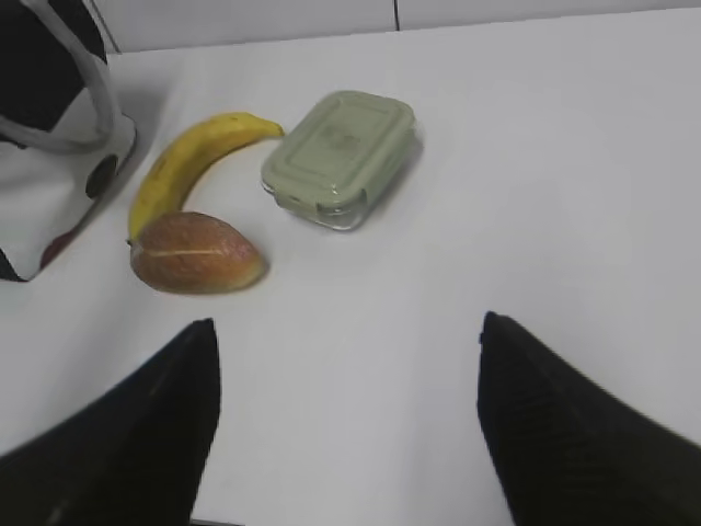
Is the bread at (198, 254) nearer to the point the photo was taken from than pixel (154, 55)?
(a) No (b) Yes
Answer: b
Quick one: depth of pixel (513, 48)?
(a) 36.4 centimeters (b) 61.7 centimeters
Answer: b
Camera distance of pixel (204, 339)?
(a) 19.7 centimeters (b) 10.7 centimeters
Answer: b
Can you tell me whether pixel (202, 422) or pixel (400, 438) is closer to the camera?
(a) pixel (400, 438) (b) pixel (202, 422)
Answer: b
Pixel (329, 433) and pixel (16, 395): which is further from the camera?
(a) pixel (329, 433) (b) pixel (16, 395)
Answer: b
